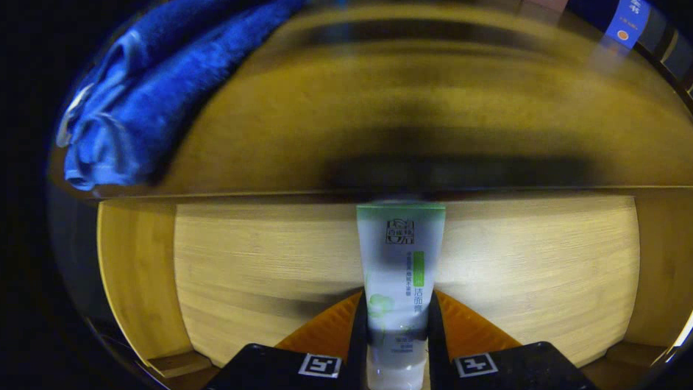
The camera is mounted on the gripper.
Input: Depth to the spot at pixel <574, 227>, please. Answer in a sentence.
Output: The distance from the camera to the spot at pixel <574, 227> comes out to 11.2 centimeters.
Input: Depth to the white tube at <399, 288>, please. Answer in a sentence.
Output: The distance from the camera to the white tube at <399, 288> comes out to 10.8 centimeters.
Input: Depth to the spot at pixel <591, 270>, please. Answer in a sentence.
Output: The distance from the camera to the spot at pixel <591, 270> comes out to 10.3 centimeters.
